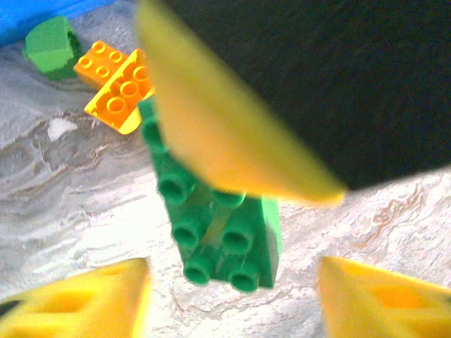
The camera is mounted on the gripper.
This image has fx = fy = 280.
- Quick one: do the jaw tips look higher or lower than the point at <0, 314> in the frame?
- Higher
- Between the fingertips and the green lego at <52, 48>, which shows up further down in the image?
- The fingertips
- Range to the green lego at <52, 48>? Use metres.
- Approx. 0.197 m
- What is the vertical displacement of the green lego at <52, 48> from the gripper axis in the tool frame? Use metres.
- Up 0.065 m
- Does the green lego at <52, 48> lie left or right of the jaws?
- Left
